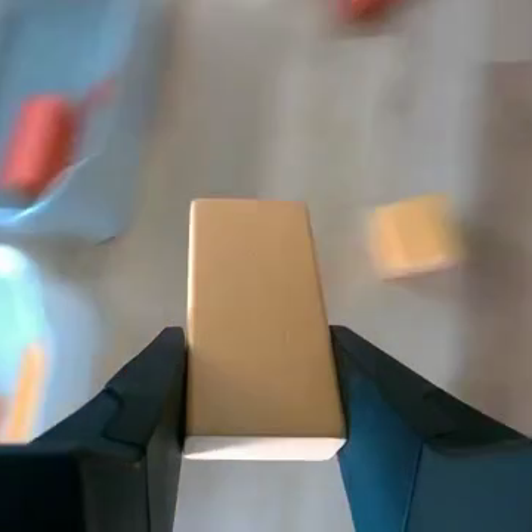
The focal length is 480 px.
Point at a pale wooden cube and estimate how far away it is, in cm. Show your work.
Pixel: (411, 231)
Edge pixels: (406, 199), (420, 272)
Span in the image = √((420 − 406)² + (272 − 199)²) = 74 px
True span ≈ 3.4 cm
Depth = focal length × true span ÷ span in the image = 480 × 3.4 ÷ 74 = 22.1 cm
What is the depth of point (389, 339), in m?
0.23
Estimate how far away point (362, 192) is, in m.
0.25
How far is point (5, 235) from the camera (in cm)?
30.9
